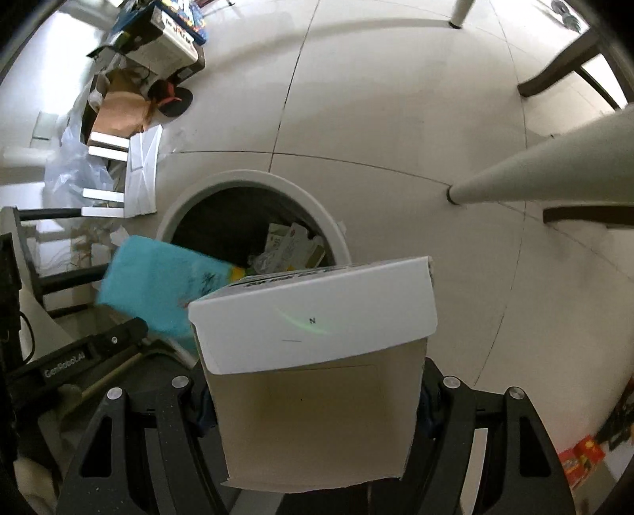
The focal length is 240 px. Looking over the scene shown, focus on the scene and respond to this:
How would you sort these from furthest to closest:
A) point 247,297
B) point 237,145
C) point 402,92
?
point 237,145
point 402,92
point 247,297

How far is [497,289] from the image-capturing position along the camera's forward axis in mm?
395

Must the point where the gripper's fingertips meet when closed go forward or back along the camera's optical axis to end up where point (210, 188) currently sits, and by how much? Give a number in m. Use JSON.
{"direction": "forward", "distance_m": 0.090}

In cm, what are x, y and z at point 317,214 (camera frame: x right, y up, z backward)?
(0.3, 4.5, -19.5)

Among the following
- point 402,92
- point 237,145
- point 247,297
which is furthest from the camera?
point 237,145

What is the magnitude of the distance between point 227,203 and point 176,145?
1.314ft

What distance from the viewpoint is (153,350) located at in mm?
554

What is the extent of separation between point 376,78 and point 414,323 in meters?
0.530

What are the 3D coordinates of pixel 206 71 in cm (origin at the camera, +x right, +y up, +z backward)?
(-28.7, 53.3, -44.7)

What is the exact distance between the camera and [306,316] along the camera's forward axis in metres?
0.062

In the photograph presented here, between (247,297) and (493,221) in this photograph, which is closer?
(247,297)

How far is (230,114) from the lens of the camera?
0.452m

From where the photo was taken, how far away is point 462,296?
413 mm

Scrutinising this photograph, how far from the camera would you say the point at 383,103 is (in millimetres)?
389

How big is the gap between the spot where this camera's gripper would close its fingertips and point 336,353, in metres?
0.067

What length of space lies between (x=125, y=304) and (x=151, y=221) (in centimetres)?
47.1

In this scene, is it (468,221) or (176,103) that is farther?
(176,103)

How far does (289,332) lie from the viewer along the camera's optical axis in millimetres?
63

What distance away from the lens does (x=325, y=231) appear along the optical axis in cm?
19.5

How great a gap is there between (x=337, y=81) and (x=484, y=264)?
47.8cm

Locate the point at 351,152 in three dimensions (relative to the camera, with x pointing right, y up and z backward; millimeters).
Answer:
(72, 220, -419)

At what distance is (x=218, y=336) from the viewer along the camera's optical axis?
0.206 feet

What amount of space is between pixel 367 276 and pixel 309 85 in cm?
52.5

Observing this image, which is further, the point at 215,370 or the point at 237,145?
the point at 237,145

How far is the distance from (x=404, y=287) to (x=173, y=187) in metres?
0.612

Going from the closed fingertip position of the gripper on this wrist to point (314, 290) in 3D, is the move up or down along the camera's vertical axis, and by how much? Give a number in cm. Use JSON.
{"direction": "up", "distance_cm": 3.2}

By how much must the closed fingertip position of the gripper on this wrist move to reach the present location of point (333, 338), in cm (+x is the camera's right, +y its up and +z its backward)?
(0.4, 1.8, 6.6)
